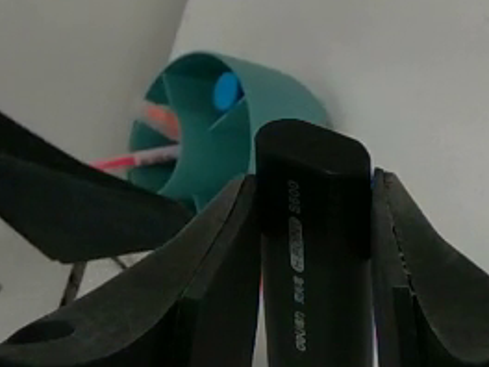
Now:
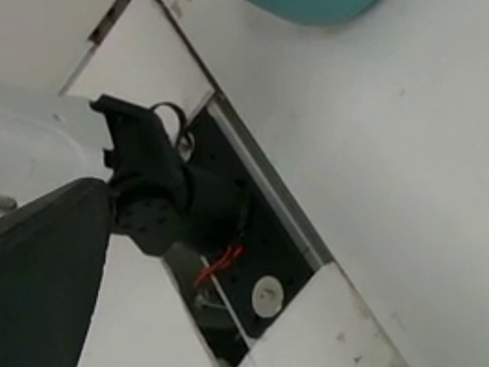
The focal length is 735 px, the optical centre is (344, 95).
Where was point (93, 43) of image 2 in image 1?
hidden
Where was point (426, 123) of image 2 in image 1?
hidden
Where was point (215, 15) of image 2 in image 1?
hidden
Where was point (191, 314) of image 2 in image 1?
out of view
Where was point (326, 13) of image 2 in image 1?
hidden
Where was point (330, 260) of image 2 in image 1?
out of view
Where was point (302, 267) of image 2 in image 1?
out of view
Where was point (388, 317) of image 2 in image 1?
out of view
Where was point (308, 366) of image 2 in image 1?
out of view
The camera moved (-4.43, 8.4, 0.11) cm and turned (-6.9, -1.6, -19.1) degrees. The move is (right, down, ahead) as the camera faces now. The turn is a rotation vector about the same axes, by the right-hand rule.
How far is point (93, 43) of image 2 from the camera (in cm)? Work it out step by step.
Same point in image 1: hidden, so can't triangulate
Depth by eye: about 79.7 cm
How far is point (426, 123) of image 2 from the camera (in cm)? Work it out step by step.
Same point in image 1: hidden, so can't triangulate
Depth by eye: about 49.5 cm
